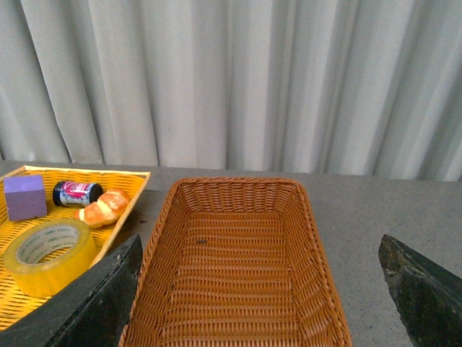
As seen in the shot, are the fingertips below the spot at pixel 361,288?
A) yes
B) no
B)
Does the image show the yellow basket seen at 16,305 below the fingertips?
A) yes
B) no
A)
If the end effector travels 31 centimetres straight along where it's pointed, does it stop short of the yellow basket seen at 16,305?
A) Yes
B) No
B)
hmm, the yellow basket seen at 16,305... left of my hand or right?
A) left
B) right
A)
